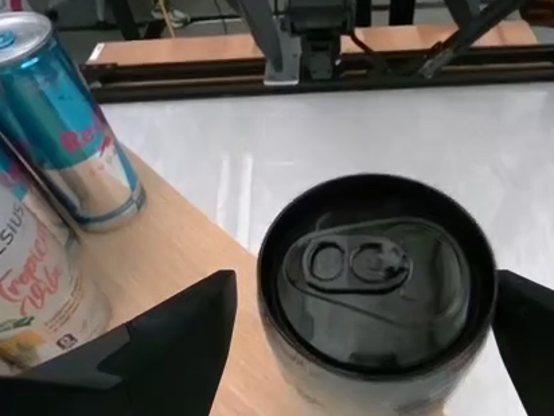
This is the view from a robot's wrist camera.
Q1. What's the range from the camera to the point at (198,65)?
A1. around 68.9 centimeters

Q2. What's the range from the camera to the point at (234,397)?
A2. around 23.6 centimeters

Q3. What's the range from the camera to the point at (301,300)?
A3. around 9.6 centimeters

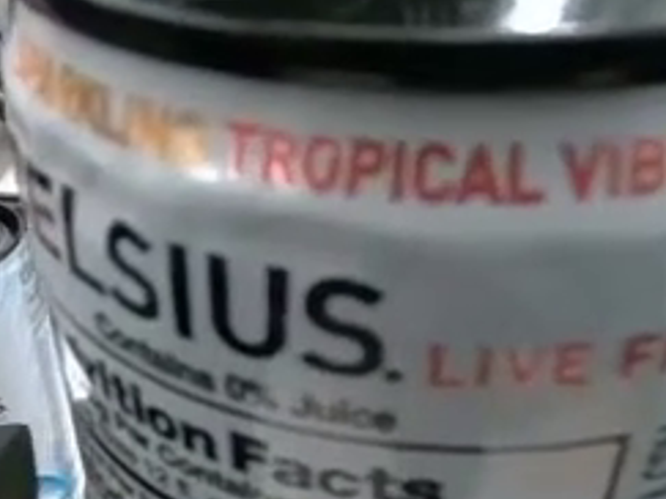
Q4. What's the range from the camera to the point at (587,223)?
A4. around 4.3 centimeters

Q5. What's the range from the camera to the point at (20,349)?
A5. around 30.3 centimeters

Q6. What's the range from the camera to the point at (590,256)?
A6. around 4.4 centimeters

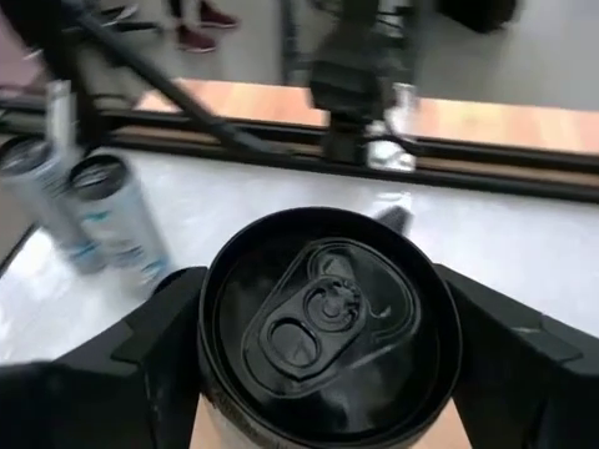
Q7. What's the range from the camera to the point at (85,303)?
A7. around 41.2 centimeters

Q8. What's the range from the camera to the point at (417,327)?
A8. around 8.4 centimeters

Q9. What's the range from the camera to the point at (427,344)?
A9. around 8.2 centimeters

